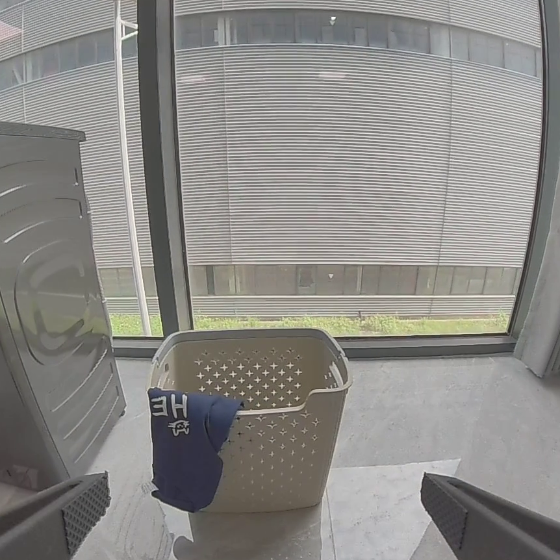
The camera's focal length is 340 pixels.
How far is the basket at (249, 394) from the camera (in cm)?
77.9
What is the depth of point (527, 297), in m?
1.226
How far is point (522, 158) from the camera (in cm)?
104.6
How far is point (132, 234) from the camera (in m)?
1.208
